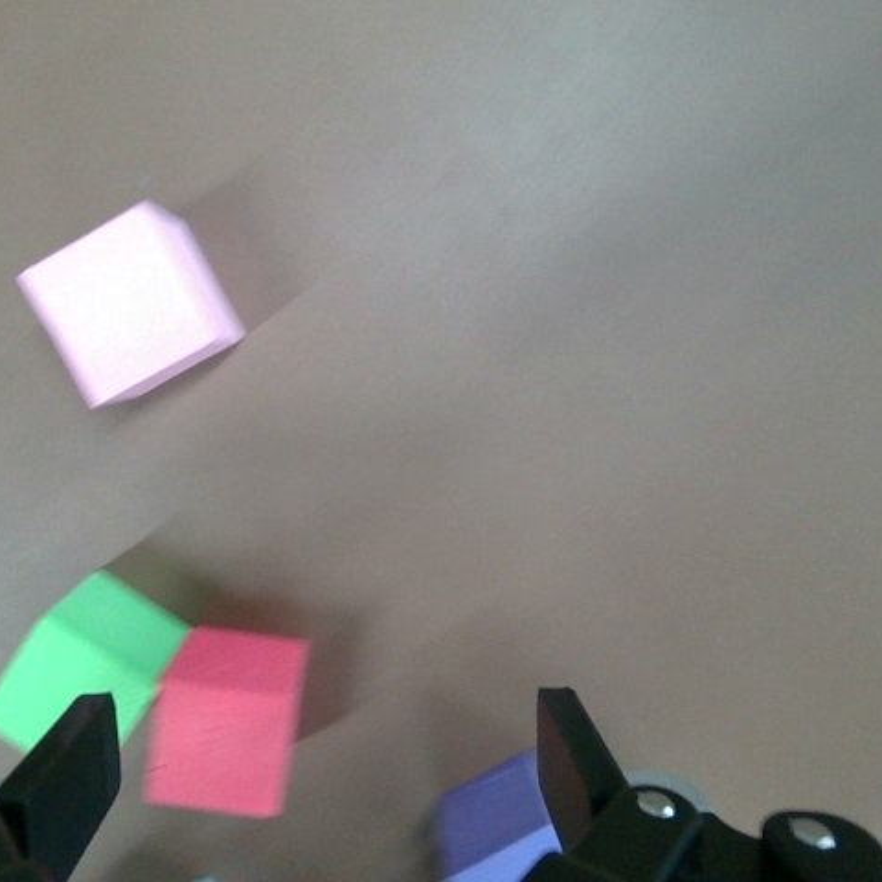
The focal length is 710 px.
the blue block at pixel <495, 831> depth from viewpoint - 13.5 inches
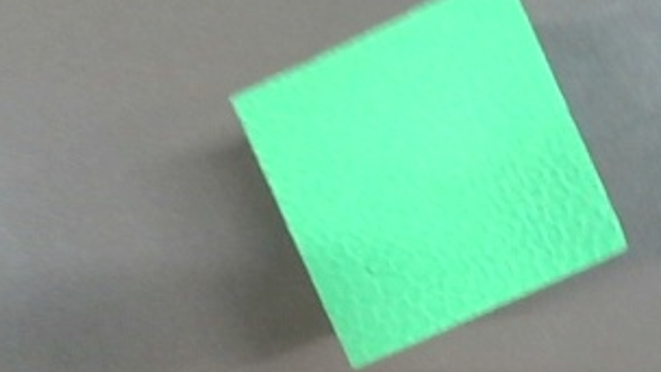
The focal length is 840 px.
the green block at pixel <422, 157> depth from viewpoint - 6.6 inches
